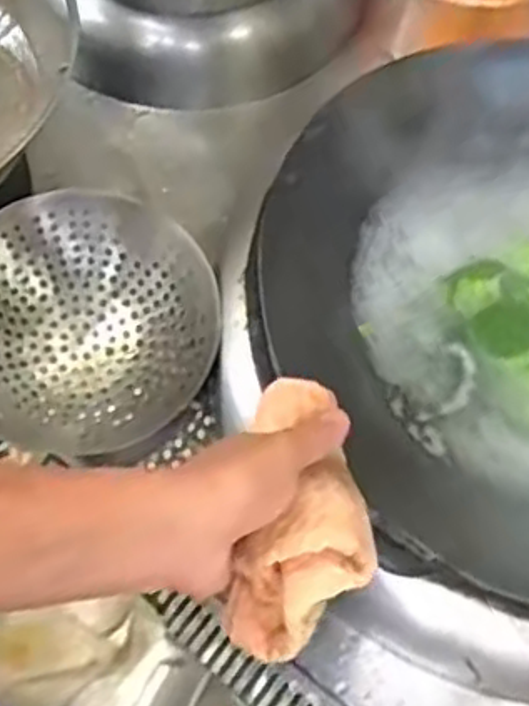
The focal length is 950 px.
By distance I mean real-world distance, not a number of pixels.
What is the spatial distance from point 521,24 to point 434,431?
41.9 cm

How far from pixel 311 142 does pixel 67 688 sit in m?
0.415

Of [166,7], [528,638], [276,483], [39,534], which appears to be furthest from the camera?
[166,7]

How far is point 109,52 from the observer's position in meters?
0.921

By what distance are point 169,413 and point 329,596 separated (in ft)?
0.946

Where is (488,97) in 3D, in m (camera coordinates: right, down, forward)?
(0.175, -0.200, 0.736)

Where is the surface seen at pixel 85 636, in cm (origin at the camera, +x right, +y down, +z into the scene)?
(-12.3, 19.3, 67.1)

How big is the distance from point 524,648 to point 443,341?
214 mm

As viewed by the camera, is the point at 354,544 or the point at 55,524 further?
the point at 354,544

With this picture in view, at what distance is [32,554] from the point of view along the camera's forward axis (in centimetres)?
42.8

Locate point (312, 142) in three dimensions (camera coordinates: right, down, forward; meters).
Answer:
(0.036, -0.154, 0.689)

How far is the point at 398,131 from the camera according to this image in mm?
722

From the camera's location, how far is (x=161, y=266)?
0.805 m

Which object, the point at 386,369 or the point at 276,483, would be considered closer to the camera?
the point at 276,483

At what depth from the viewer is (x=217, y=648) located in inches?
29.41

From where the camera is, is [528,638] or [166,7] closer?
[528,638]

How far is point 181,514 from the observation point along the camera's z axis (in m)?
0.457

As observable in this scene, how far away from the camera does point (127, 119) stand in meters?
0.912

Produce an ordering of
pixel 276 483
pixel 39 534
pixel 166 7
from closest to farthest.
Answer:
pixel 39 534 < pixel 276 483 < pixel 166 7

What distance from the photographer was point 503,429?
0.688 metres

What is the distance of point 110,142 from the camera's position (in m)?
0.927

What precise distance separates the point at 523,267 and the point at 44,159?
1.548ft

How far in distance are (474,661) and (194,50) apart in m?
0.597
